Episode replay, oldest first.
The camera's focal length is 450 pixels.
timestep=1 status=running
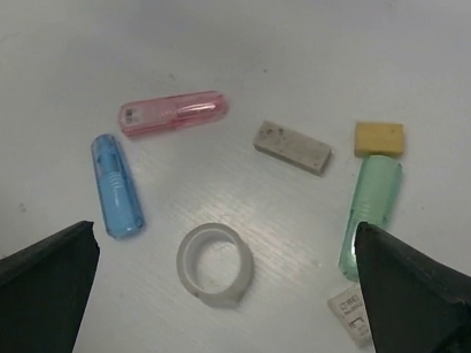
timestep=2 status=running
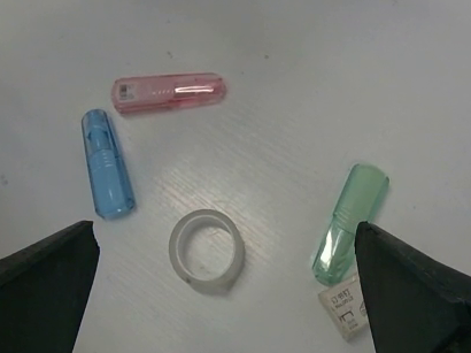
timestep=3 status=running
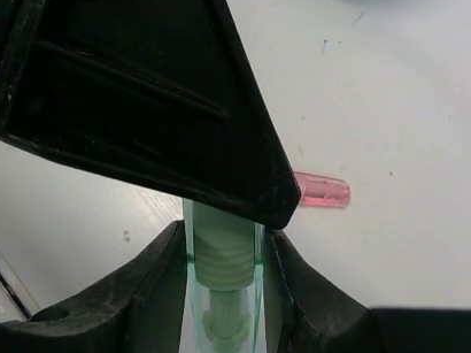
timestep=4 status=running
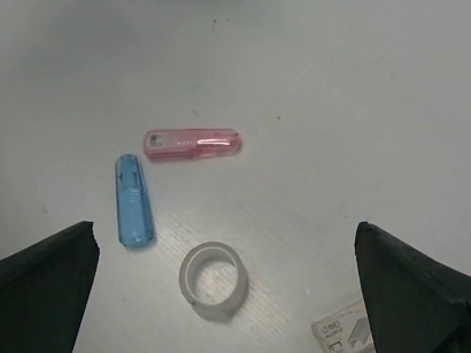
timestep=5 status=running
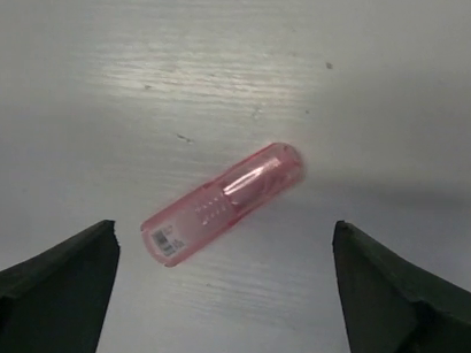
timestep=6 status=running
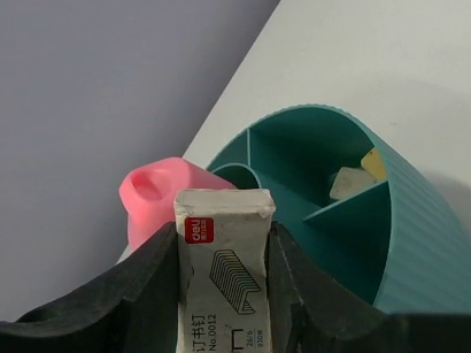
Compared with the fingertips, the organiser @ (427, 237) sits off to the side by 0.078 metres right.
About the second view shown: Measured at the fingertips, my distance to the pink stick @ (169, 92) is 0.212 metres.
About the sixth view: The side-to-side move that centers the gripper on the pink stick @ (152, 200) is 0.027 metres left.
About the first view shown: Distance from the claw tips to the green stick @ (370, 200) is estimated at 0.177 metres.
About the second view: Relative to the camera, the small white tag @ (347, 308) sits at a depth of 0.281 metres.
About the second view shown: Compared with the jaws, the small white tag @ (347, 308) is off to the right.
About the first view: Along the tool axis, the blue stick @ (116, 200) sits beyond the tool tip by 0.118 metres.
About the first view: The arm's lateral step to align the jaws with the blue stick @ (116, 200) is 0.087 metres left.
